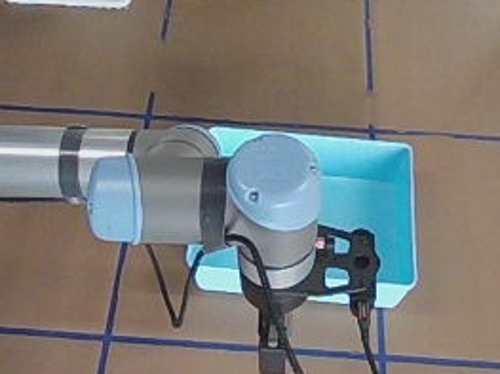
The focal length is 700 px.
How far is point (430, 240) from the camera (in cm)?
111.9
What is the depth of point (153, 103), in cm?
126.7
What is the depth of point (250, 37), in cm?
136.5
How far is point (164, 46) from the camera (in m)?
1.353
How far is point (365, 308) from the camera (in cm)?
65.4
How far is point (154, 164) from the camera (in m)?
0.585
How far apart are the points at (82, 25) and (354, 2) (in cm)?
54.5
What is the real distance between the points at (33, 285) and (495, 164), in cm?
78.3
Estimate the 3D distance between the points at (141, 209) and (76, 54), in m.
0.838
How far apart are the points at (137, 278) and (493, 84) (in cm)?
73.8
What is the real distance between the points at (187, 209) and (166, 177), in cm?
3.2
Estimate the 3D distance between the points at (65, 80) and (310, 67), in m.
0.457
